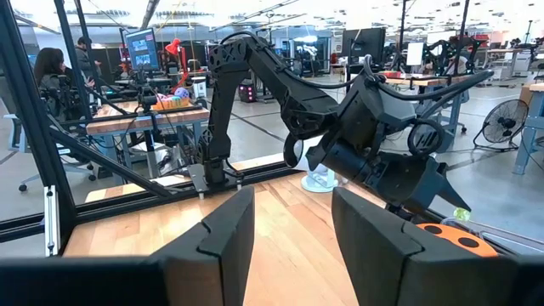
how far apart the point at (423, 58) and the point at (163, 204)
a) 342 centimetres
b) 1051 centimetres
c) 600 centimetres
a
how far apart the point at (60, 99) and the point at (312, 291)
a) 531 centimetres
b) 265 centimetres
b
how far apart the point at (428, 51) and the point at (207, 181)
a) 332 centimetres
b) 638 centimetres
a
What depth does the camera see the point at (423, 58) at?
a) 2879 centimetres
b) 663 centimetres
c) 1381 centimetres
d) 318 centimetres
d
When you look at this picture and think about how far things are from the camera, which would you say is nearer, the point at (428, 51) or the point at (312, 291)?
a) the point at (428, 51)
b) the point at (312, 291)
b
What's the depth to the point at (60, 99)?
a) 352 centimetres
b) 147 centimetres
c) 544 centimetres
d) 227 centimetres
d
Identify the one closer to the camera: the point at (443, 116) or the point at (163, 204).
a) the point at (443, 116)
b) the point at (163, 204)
b
